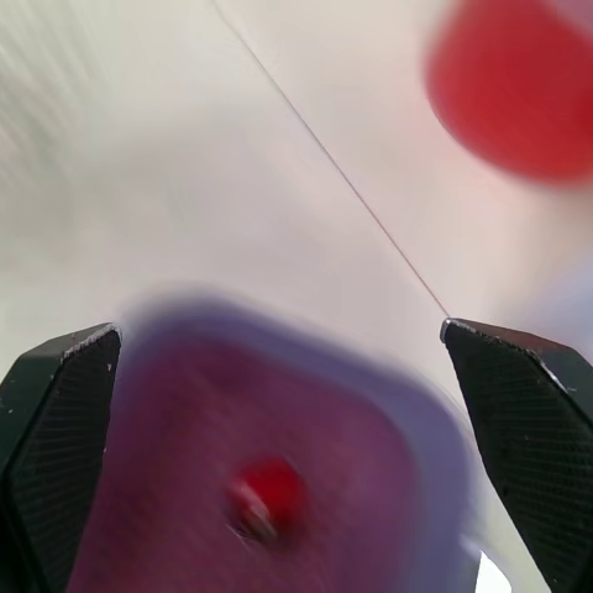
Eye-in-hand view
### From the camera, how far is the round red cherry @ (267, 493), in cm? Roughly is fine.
Approximately 20 cm.

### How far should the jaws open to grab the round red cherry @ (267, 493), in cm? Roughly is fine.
It's about 3 cm across.

